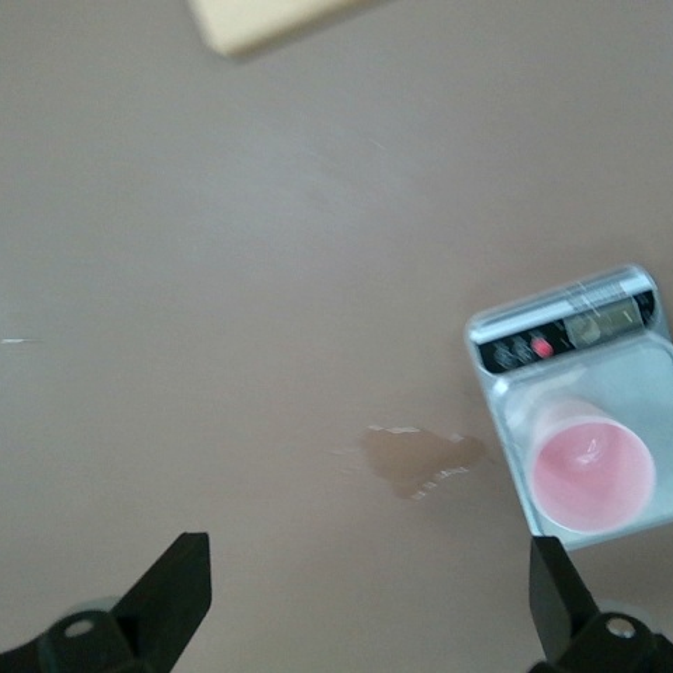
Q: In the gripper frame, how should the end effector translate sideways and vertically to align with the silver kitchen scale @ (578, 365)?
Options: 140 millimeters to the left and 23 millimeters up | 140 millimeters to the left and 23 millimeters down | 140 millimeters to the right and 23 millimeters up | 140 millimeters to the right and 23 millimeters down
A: 140 millimeters to the right and 23 millimeters up
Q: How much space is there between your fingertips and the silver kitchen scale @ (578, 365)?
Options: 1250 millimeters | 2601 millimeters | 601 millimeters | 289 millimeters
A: 289 millimeters
